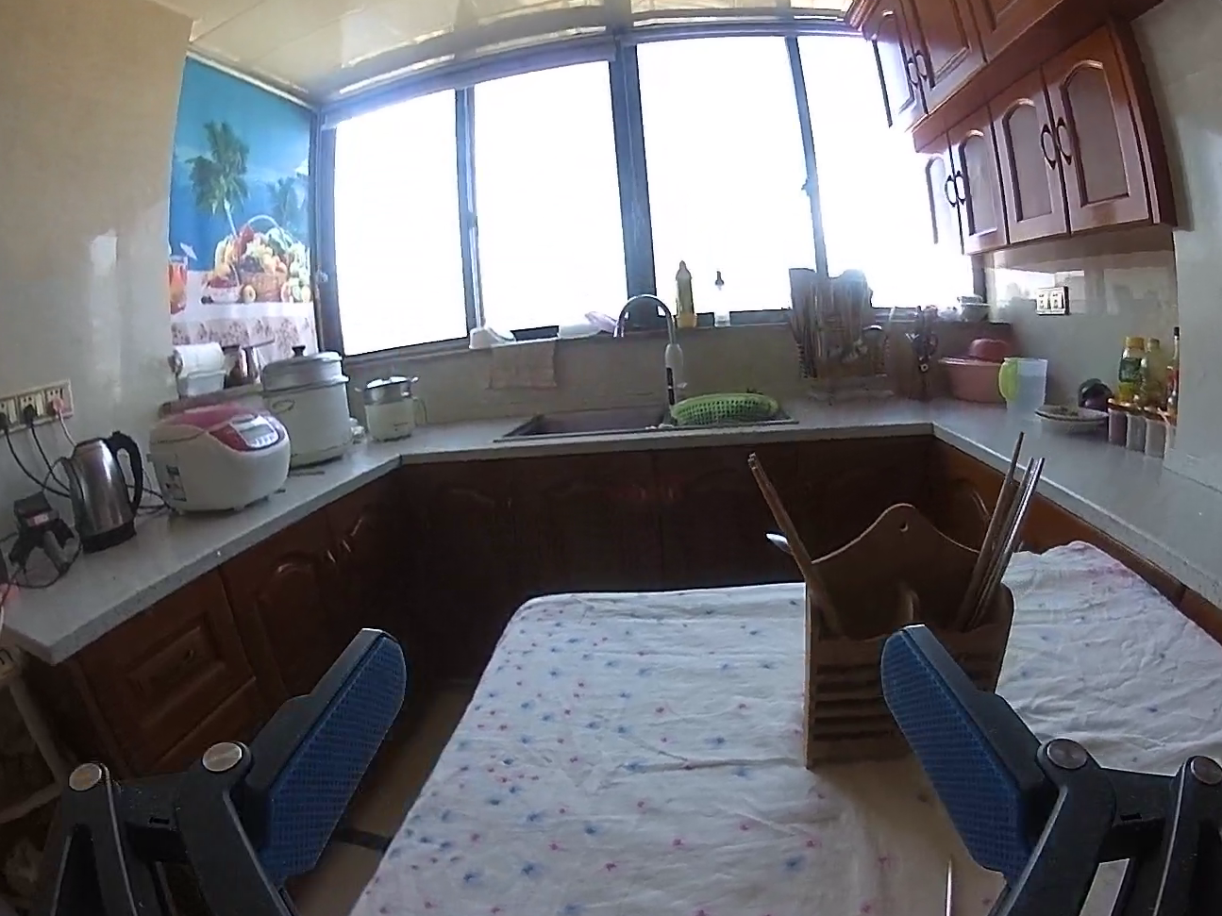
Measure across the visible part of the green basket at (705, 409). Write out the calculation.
Real size ≈ 29.3 cm
Edges: (670, 412), (779, 404)
Size in pixels = √((779 − 670)² + (412 − 404)²) = 109 px
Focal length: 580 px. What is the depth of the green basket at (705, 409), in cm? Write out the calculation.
Depth = focal length × real size ÷ size in pixels = 580 × 29.3 ÷ 109 = 155.9 cm
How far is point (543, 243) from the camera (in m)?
2.06
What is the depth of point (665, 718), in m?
0.46
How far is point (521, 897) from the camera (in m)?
0.28
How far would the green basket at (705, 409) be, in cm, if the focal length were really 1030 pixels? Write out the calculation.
Depth = focal length × real size ÷ size in pixels = 1030 × 29.3 ÷ 109 = 276.9 cm
